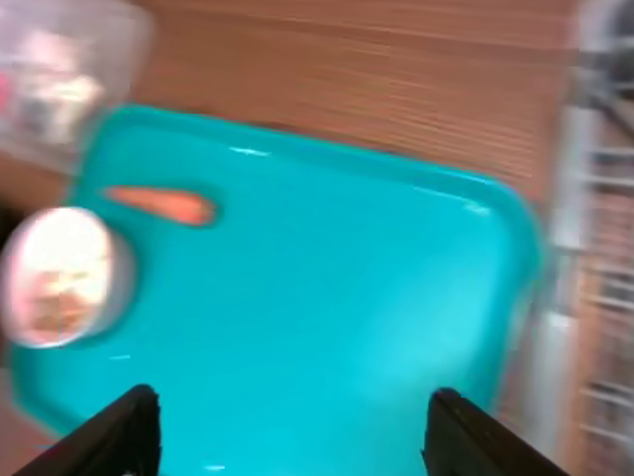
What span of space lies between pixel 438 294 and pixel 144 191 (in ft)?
0.863

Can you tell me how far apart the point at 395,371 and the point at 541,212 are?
14.2 centimetres

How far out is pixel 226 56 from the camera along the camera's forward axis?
17.42 inches

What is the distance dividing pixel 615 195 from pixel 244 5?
34.9 centimetres

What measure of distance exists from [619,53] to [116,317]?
15.99 inches

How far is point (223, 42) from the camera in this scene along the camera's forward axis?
1.469ft

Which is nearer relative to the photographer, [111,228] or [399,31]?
[399,31]

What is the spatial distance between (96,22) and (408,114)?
0.308m

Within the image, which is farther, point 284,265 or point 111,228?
point 111,228

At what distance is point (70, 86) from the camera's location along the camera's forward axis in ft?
1.505

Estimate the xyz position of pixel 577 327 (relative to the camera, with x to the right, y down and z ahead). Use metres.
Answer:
(0.155, 0.053, 0.294)

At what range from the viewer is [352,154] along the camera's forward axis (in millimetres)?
364

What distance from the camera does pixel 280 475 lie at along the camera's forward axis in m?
0.343

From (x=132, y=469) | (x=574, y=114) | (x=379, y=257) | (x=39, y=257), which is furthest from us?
(x=39, y=257)

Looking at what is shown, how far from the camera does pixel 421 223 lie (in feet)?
1.126

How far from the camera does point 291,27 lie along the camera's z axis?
422mm

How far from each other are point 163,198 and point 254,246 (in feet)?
0.299

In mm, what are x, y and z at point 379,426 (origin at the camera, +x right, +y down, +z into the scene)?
(41, 127, 325)

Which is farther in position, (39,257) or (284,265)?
(39,257)

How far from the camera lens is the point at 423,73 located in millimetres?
368

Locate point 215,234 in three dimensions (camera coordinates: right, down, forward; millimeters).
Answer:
(-87, -3, 405)

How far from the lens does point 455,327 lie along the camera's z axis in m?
0.321

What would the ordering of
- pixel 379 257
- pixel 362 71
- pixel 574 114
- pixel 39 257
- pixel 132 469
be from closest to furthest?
1. pixel 132 469
2. pixel 574 114
3. pixel 379 257
4. pixel 362 71
5. pixel 39 257
